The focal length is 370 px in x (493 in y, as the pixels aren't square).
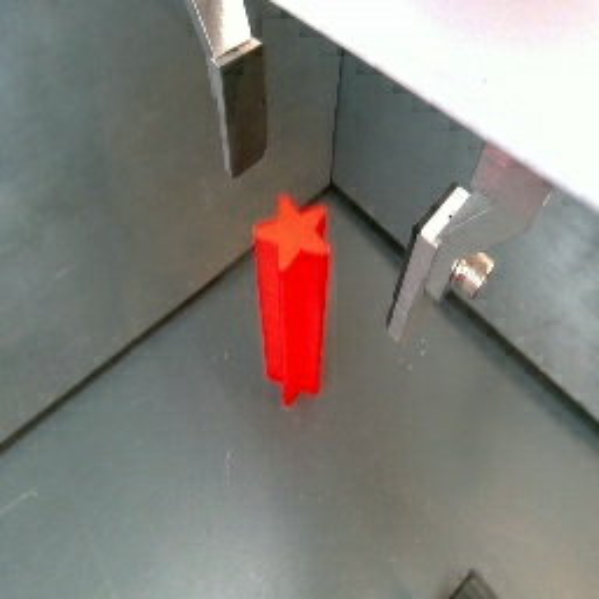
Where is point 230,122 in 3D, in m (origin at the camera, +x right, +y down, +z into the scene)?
(-0.020, -0.044, 0.120)

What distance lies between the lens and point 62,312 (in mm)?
227

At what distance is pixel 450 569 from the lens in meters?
0.19

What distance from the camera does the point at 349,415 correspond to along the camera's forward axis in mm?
231

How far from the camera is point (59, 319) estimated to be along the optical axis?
0.741 ft

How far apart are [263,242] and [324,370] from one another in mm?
105

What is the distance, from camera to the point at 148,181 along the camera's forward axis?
0.25 meters

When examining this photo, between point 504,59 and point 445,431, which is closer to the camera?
point 504,59

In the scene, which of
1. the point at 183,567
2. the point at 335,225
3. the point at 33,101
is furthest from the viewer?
the point at 335,225

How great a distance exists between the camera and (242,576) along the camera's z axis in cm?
19.0

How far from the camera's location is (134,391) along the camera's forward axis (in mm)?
239

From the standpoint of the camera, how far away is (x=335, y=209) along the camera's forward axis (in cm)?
32.0

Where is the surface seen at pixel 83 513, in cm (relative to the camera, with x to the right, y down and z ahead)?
(-11.8, 8.9, 20.4)

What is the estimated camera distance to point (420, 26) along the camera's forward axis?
7.4cm

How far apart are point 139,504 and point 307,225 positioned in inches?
5.98

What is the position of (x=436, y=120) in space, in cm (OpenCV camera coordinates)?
(10.8, -10.2, 27.2)

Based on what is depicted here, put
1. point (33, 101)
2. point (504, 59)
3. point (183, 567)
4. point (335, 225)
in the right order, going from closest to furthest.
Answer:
1. point (504, 59)
2. point (183, 567)
3. point (33, 101)
4. point (335, 225)

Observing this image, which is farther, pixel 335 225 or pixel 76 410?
pixel 335 225

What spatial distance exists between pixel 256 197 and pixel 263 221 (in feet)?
0.05

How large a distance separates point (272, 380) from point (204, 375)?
46mm

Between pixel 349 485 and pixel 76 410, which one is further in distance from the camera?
pixel 76 410

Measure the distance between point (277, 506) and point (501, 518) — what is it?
126 millimetres

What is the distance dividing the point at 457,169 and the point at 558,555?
0.19 m
